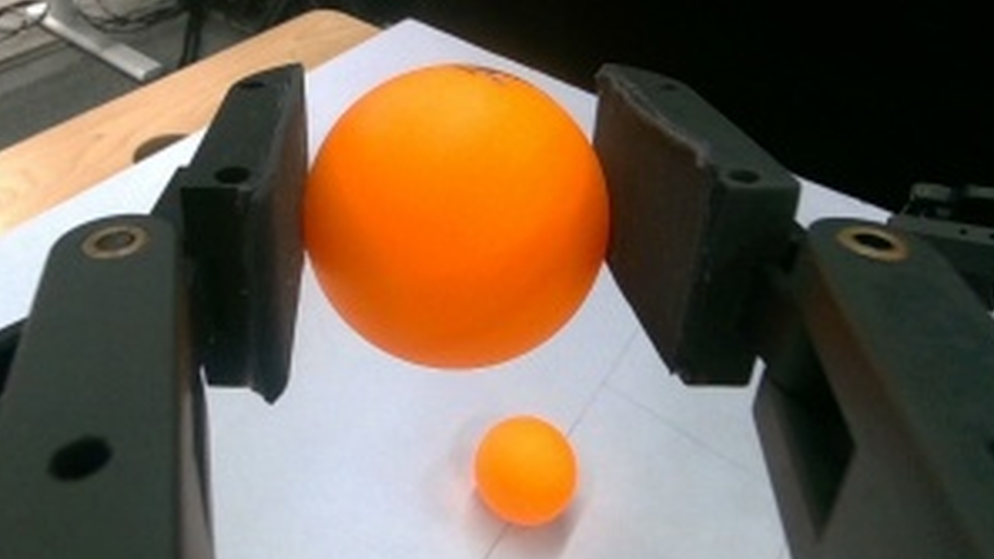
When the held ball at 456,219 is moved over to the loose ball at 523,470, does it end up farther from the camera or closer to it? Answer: farther
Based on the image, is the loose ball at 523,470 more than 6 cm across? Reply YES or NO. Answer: NO
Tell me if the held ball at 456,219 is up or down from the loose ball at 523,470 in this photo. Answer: up
